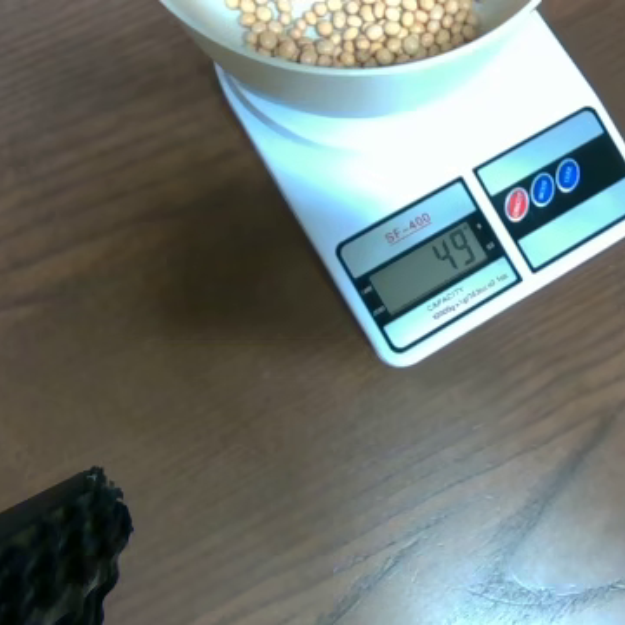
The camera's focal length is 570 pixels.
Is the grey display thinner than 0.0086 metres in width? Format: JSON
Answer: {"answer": false}
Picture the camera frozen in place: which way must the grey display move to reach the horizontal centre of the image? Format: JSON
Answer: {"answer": "left"}
